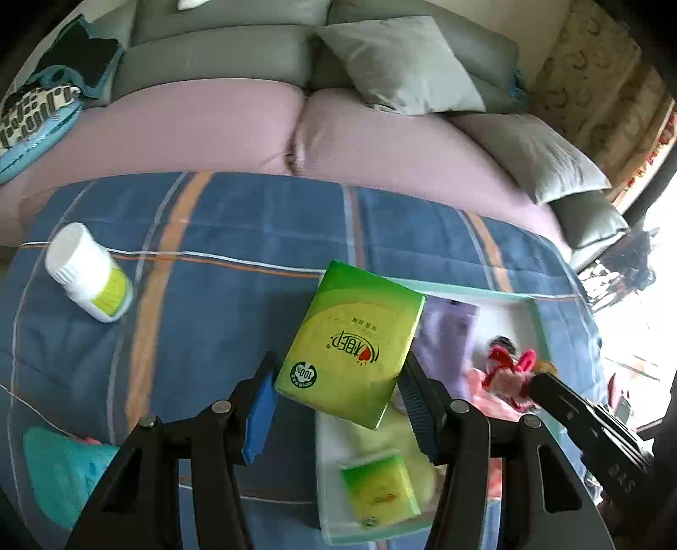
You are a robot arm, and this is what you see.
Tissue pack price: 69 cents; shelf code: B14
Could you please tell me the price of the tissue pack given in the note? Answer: The tissue pack costs 69 cents.
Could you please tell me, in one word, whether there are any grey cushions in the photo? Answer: Yes
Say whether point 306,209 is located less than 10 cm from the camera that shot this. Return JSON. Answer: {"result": false}
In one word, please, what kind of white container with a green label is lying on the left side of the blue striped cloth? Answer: Bottle
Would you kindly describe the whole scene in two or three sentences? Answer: A black two-jawed gripper holds a green and yellow pack above a pale tray with assorted items in it. The tray sits on a surface covered by a blue cloth with orange and white stripes. Behind it is a sofa with pinkish seats, and a patterned curtain hangs at the upper right.
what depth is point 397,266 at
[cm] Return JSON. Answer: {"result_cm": 28.7}
